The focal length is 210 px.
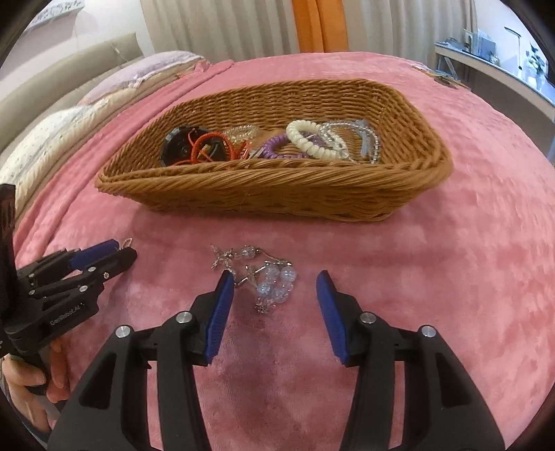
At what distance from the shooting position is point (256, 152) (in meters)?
0.17

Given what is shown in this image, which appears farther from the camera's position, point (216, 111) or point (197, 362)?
point (216, 111)

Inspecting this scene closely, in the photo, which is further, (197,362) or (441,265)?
(441,265)

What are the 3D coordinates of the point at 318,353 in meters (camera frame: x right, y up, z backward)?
(0.022, -0.066, -0.096)

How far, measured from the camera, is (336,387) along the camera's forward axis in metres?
0.08

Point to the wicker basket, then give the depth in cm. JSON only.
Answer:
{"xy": [264, 187], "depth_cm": 10.4}

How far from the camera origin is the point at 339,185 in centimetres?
9.3

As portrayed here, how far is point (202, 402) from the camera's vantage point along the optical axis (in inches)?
3.25

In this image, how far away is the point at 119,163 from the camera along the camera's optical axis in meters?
0.17

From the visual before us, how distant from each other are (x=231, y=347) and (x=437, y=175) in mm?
140

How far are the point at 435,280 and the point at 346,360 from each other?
0.09m

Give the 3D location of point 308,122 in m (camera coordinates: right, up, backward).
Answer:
(0.029, 0.093, -0.178)

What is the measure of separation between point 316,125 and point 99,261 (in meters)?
0.22

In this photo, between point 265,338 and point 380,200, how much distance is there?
9.8 centimetres

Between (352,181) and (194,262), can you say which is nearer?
(352,181)

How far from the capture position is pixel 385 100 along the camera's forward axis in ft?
0.55

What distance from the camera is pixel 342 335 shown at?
7.1cm

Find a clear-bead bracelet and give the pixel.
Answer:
[267,274]

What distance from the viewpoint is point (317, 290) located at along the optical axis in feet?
0.36
